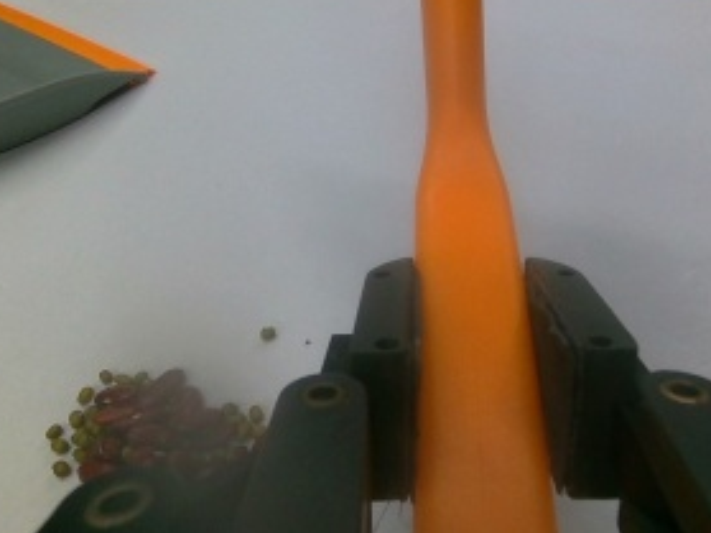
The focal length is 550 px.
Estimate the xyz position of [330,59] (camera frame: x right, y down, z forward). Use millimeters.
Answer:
(-12, -105, 286)

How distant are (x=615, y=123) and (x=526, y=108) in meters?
0.039

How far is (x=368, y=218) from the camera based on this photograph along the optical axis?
21.4 cm

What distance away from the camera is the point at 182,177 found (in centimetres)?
24.7

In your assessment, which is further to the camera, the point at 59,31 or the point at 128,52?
the point at 59,31

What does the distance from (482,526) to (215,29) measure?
317mm

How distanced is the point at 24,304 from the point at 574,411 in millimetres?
208

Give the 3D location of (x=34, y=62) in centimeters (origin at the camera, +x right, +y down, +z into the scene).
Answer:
(-17.1, -11.0, 31.9)

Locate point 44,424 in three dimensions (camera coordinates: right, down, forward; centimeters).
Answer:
(-9.7, 5.0, 18.4)

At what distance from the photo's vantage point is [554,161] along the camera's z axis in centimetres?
21.6

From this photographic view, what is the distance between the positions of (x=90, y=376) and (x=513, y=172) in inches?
6.65

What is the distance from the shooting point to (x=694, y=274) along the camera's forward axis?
0.173m

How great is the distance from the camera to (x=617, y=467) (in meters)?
0.073

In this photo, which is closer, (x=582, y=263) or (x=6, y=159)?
(x=582, y=263)

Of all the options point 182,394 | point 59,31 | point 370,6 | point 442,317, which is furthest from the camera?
point 59,31

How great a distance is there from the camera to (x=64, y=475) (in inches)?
6.75

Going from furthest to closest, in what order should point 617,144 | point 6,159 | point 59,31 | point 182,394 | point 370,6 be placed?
1. point 59,31
2. point 370,6
3. point 6,159
4. point 617,144
5. point 182,394

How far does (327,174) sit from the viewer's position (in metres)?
0.233

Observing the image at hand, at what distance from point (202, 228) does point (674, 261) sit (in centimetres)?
17.6

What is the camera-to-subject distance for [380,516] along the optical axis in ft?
0.448

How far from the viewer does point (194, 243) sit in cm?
22.1

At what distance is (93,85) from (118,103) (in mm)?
13
